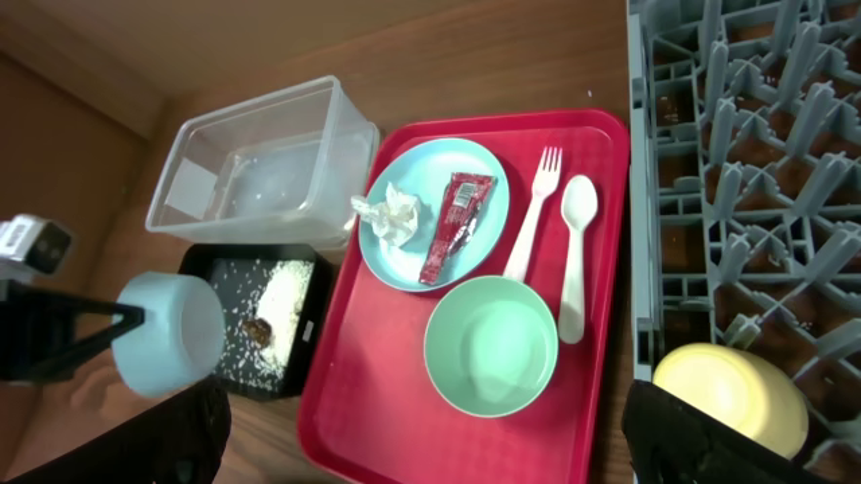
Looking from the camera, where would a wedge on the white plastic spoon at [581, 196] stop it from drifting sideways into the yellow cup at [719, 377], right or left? Right
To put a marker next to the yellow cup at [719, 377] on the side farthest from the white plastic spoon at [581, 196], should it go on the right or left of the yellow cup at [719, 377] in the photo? Right
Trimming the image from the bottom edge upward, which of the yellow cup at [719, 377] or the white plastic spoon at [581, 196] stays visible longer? The white plastic spoon
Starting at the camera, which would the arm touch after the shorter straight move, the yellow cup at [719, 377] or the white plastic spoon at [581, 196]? The yellow cup
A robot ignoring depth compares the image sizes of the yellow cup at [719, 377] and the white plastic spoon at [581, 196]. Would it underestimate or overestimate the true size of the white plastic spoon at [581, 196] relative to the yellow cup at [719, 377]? Underestimate
